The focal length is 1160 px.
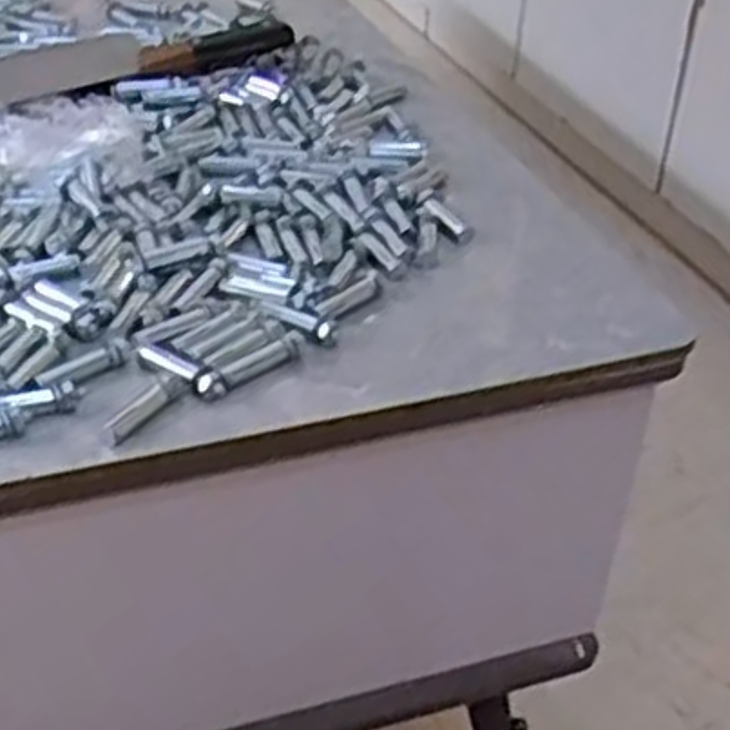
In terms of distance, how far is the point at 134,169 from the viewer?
2.447ft

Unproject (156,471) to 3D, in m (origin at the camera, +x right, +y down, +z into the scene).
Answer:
(-0.101, 0.051, 0.559)

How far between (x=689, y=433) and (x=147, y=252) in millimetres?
785

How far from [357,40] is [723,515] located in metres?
0.629

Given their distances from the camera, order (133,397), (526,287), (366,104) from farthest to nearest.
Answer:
(366,104), (526,287), (133,397)

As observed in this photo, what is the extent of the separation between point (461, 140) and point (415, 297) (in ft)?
0.641

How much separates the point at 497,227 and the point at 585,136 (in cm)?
111.0

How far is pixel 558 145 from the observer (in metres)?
1.857

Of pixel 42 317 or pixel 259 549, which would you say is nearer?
pixel 42 317

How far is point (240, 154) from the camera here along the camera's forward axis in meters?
0.788

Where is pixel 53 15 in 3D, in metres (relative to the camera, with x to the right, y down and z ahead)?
(-0.272, -0.305, 0.991)

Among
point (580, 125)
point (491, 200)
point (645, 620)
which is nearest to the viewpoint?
point (491, 200)

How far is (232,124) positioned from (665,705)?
24.79 inches

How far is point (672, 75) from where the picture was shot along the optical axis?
60.54 inches

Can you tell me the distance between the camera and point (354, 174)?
77.1 cm

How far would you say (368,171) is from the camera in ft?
2.547

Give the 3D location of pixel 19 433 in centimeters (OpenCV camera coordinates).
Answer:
(-16.8, 3.3, 55.8)

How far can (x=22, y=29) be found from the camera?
94.9cm

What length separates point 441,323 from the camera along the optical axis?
2.158ft

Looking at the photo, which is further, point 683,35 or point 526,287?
point 683,35

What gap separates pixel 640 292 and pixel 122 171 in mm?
332

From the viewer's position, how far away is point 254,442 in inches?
22.60

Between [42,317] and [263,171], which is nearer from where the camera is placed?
[42,317]
